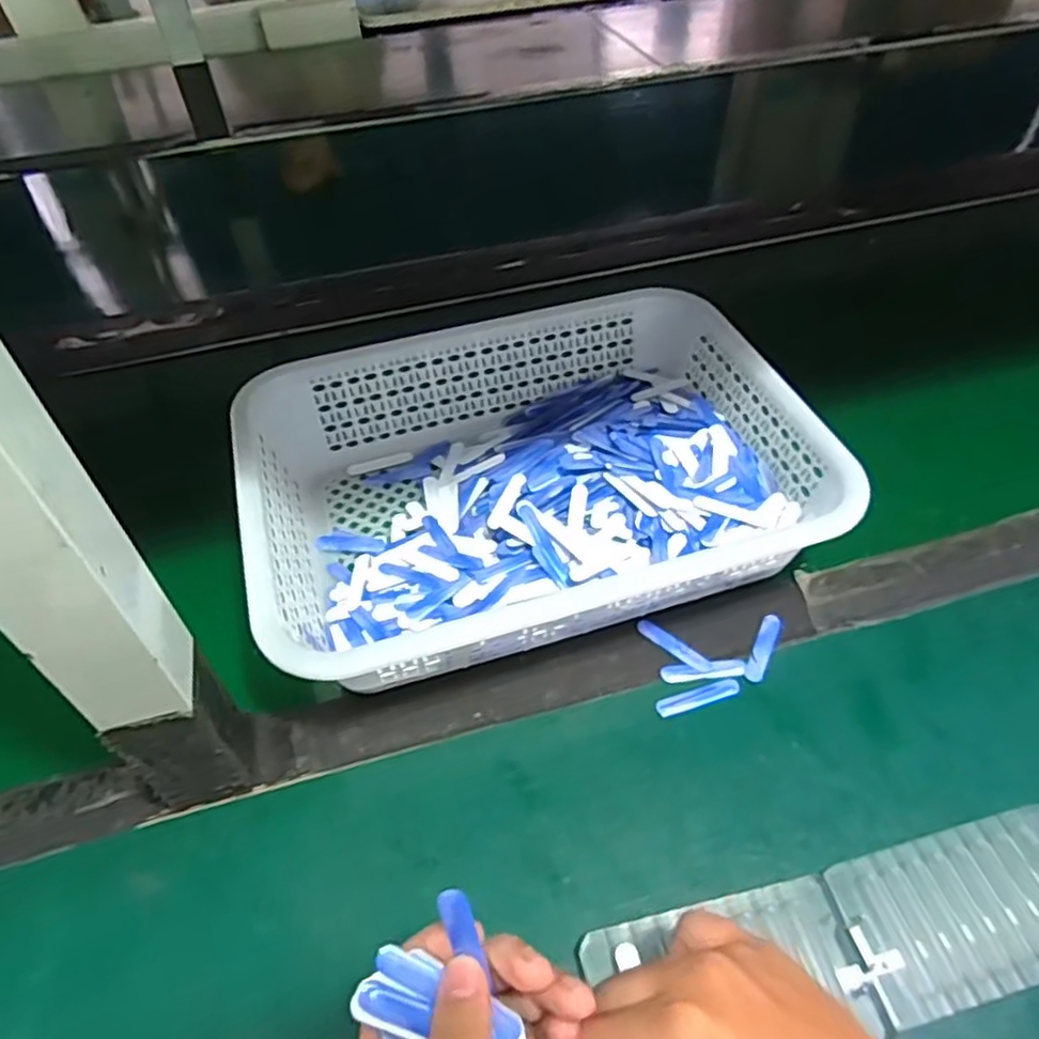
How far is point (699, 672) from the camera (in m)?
0.43
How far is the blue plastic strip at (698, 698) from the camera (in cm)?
42.7
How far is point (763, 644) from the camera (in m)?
0.45
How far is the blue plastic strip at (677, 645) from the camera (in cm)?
45.1
